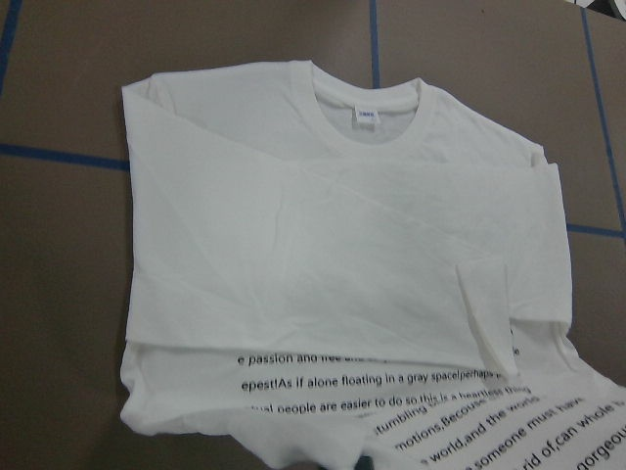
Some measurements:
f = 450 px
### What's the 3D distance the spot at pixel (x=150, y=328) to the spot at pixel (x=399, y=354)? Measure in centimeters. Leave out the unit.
25

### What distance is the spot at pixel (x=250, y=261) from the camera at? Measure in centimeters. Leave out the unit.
46

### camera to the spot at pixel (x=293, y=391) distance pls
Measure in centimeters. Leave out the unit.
44

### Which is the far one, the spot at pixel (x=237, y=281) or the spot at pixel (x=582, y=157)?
spot at pixel (x=582, y=157)

